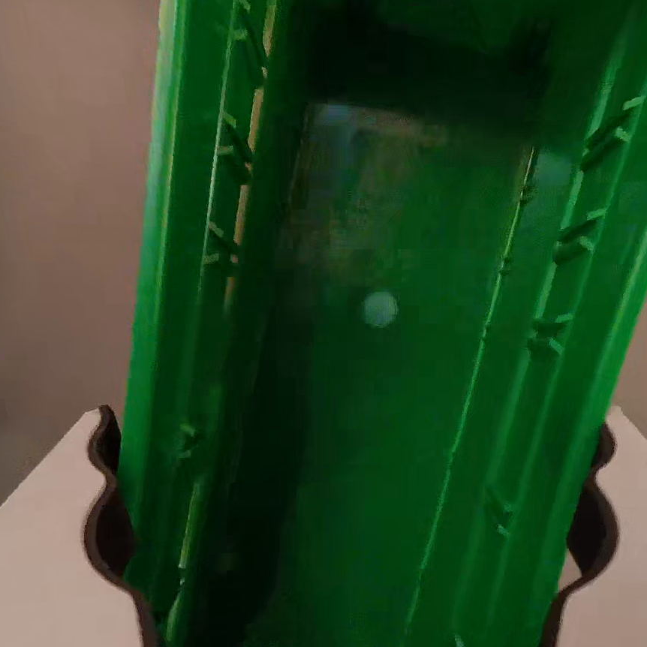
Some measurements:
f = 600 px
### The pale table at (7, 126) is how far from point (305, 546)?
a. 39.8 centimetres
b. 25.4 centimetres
b. 25.4 centimetres

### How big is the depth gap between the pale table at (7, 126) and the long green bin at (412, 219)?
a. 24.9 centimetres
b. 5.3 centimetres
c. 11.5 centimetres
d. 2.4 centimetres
c. 11.5 centimetres

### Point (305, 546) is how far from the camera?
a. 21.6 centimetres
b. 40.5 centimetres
a. 21.6 centimetres

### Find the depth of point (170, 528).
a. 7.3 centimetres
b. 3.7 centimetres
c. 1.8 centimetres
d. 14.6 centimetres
d. 14.6 centimetres

